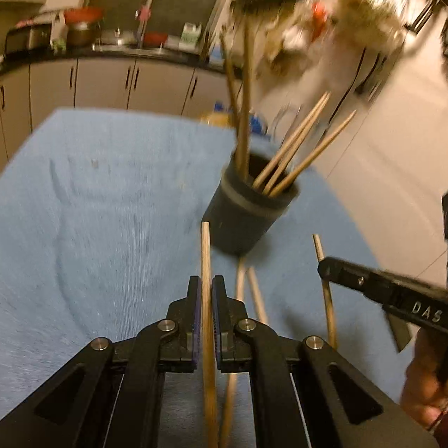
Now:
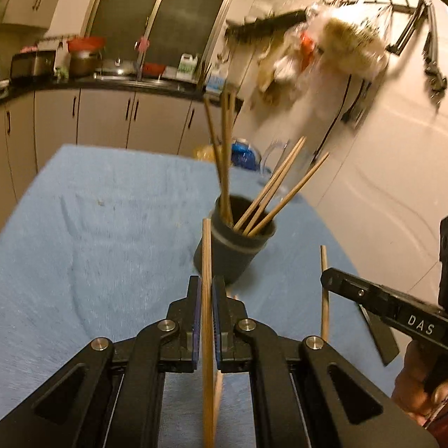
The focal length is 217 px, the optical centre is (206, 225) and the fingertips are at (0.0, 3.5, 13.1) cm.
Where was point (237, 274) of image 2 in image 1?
[253, 242]
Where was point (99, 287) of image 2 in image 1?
[89, 259]
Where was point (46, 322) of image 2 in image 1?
[27, 305]
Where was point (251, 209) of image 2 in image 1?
[269, 168]
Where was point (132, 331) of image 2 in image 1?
[127, 314]
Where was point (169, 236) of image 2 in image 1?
[173, 199]
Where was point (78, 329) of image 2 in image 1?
[64, 313]
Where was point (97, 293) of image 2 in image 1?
[85, 267]
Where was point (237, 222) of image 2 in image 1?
[255, 180]
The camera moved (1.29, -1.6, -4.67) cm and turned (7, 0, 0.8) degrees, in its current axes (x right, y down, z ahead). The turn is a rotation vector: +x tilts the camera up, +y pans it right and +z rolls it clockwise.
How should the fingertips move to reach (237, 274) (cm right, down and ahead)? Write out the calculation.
Match in image 1: (253, 242)
Lens distortion: small
Corrected for the turn = (253, 242) rotated by (-7, 0, -0.8) degrees = (254, 268)
Parallax in x = 254 − 237 = 17 px
Pixels from centre = 254 − 206 = 48 px
Depth = (focal length × move right − pixels from centre × move ahead) ÷ parallax = (217 × 1.29 − 48 × (-4.67)) ÷ 17 = (279.93 − (-224.16)) ÷ 17 = 504.09 ÷ 17 = 29.7 cm
Right of the camera ≈ 4.4 cm
Down from the camera ≈ 6.8 cm
From the fingertips = (right, down, depth) − fingertips = (4.4, 6.8, 29.7) − (0.0, 3.5, 13.1) = (4.4, 3.3, 16.6) cm
Between the fingers? no
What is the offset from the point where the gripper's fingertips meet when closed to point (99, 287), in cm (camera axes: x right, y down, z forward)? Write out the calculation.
Match in image 1: (89, 259)
Lens distortion: too large to triangulate
Depth by eye ≈ 24.6 cm
Right of the camera ≈ -13.6 cm
Down from the camera ≈ 7.9 cm
From the fingertips = (right, down, depth) − fingertips = (-13.6, 7.9, 24.6) − (0.0, 3.5, 13.1) = (-13.6, 4.4, 11.5) cm
Between the fingers? no
